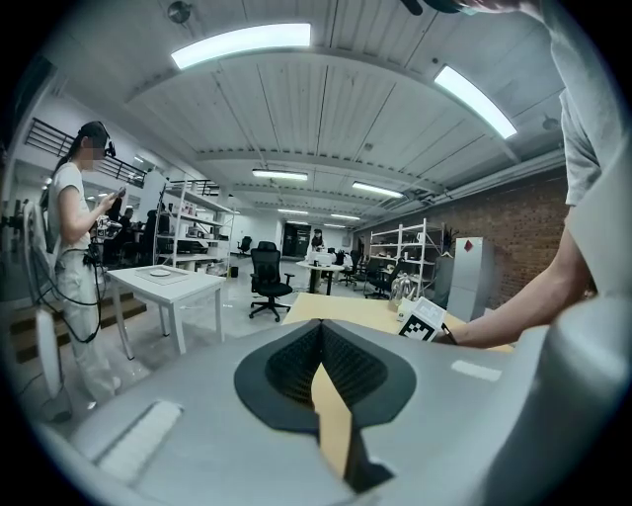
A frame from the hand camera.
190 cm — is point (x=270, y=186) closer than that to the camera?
Nope
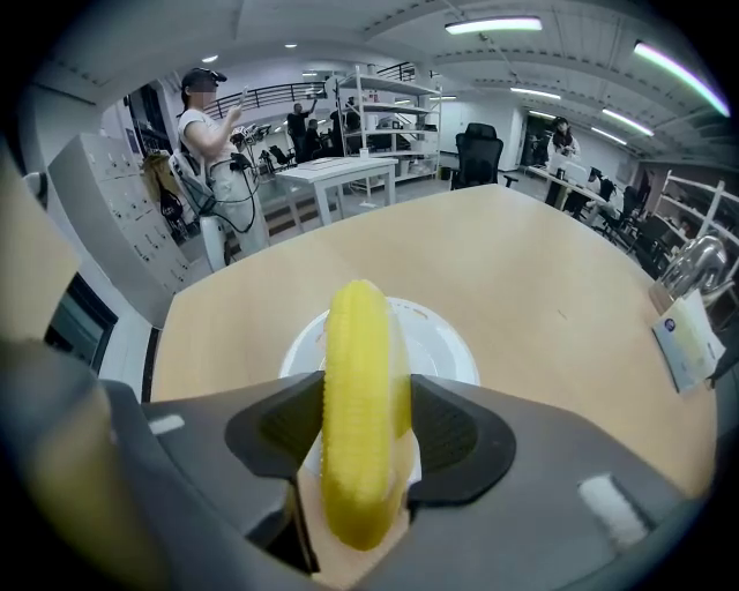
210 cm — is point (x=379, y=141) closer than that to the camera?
Nope
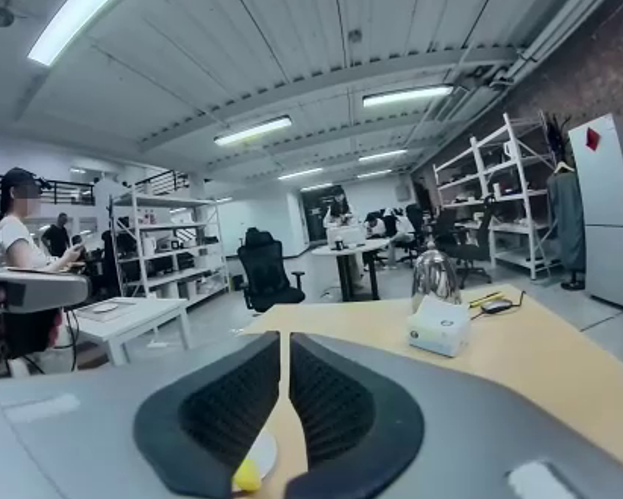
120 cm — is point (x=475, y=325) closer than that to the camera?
Yep
